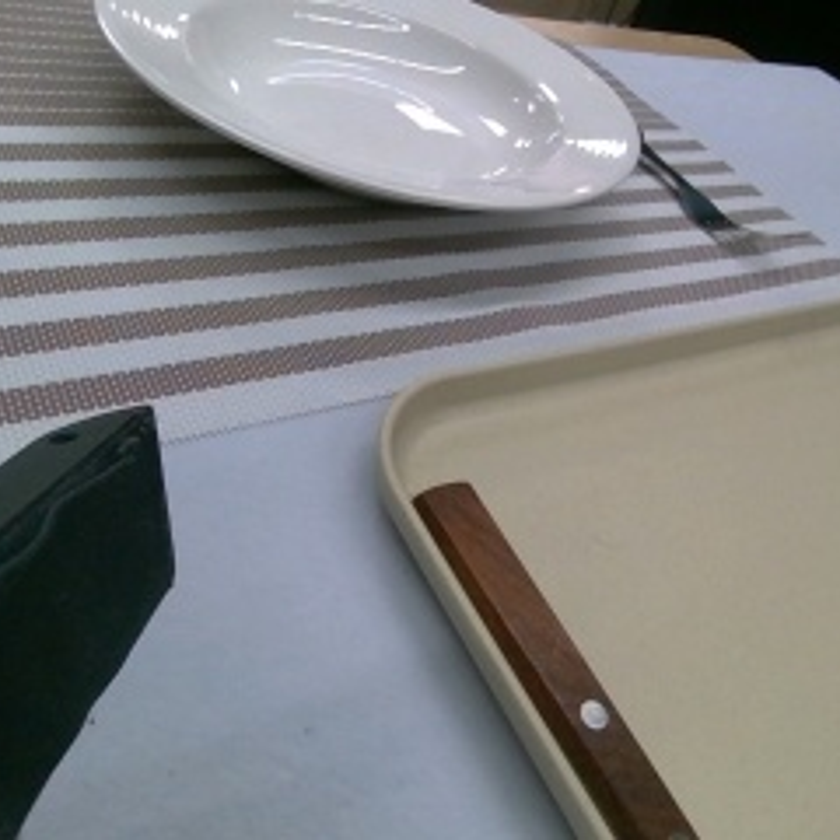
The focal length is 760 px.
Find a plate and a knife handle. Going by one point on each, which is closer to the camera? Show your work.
Plate: pixel (369, 96), depth ≈ 33.9 cm
Knife handle: pixel (554, 666), depth ≈ 15.5 cm
Depths: 15.5 < 33.9
Closer to the camera: knife handle
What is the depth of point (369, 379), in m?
0.219
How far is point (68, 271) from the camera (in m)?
0.213
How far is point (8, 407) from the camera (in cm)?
17.6
